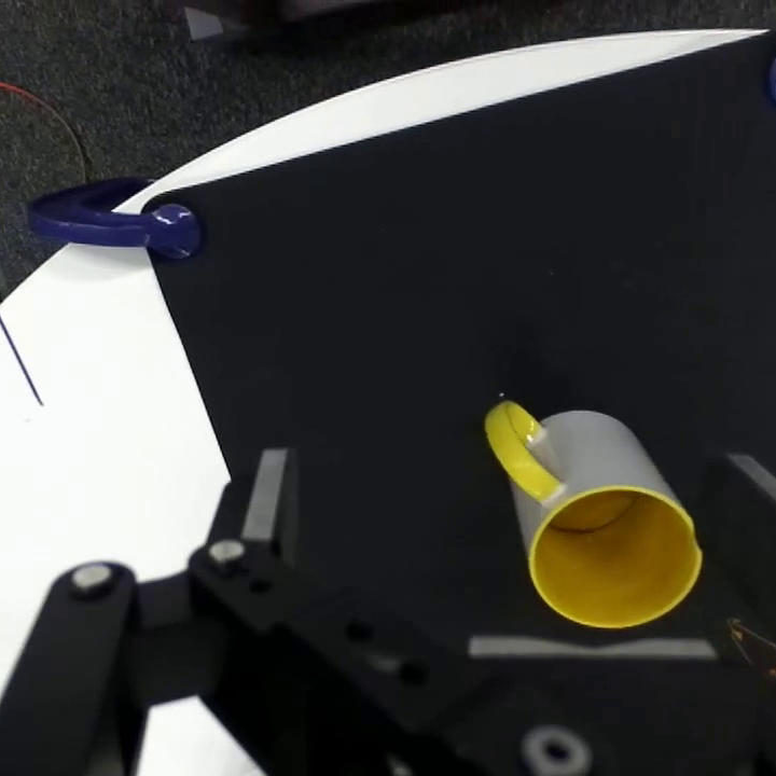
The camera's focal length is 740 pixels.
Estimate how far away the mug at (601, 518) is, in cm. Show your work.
Real size ≈ 12.0 cm
Edge pixels: (567, 412), (635, 624)
Size in the image = sqrt((635 - 567)^2 + (624 - 412)^2) = 223 px
Distance = focal length * real size / size in the image = 740 * 12.0 / 223 = 39.8 cm
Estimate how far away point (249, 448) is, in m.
0.468
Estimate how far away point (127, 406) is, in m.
0.465
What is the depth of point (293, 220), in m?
0.411
